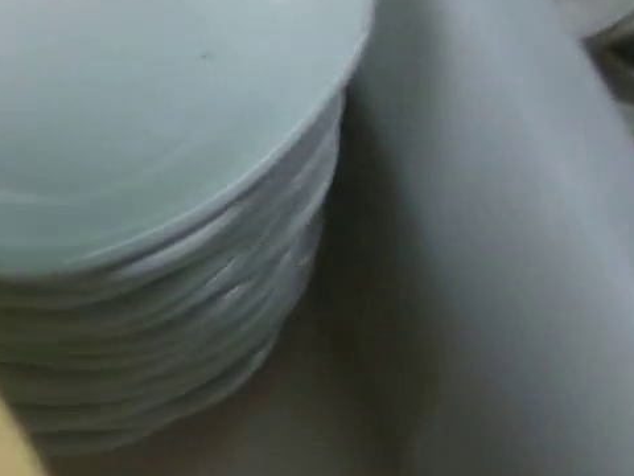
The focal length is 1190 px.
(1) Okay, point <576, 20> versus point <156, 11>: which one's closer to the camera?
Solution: point <156, 11>
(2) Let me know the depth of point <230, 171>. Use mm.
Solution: 241 millimetres
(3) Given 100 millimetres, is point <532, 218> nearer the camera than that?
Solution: no
